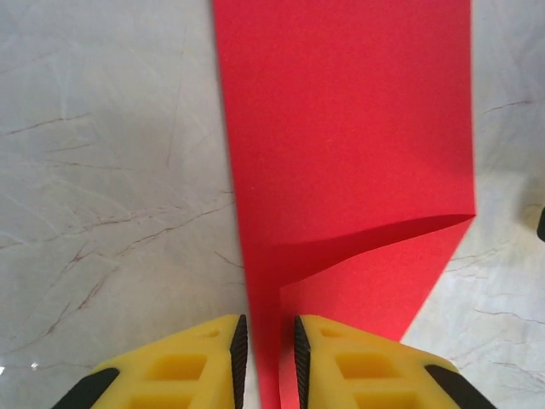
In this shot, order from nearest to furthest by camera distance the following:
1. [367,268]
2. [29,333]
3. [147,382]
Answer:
[147,382], [29,333], [367,268]

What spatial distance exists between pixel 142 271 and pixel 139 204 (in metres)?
0.018

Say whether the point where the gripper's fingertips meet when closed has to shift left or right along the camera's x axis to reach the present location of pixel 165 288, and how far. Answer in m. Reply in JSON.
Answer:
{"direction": "left", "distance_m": 0.028}

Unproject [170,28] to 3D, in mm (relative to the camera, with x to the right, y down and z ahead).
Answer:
(-24, -44, 82)

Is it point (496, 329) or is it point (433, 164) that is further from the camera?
point (496, 329)

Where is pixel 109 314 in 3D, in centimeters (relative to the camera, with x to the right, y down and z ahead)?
(-4.1, 2.8, 8.5)

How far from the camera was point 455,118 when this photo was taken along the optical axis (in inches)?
4.83

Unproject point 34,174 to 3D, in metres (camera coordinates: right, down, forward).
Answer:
(-0.053, -0.007, 0.075)

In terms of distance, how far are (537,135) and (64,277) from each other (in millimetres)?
183

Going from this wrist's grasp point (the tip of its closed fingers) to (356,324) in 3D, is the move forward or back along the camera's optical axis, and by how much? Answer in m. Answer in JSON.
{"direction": "forward", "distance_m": 0.023}

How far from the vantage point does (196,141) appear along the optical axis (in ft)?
0.289

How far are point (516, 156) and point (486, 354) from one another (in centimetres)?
8.9

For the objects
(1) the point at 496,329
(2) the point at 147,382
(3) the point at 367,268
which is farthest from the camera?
(1) the point at 496,329

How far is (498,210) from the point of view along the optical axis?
0.457 ft

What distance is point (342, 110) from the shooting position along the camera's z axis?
0.341 ft

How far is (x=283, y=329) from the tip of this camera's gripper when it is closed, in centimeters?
1.4

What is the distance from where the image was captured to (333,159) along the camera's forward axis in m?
0.105

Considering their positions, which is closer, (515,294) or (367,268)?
(367,268)

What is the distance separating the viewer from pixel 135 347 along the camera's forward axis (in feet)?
0.293

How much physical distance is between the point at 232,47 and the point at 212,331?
7.3cm

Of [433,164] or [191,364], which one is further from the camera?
[433,164]

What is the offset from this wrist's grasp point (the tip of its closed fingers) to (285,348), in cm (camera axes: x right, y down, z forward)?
(0.5, 1.1, 1.4)

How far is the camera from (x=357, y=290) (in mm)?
114

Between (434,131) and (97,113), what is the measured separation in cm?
10.9

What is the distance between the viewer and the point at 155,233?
8.7 centimetres

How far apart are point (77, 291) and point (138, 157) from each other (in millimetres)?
36

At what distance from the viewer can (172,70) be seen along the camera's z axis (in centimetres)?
8.3
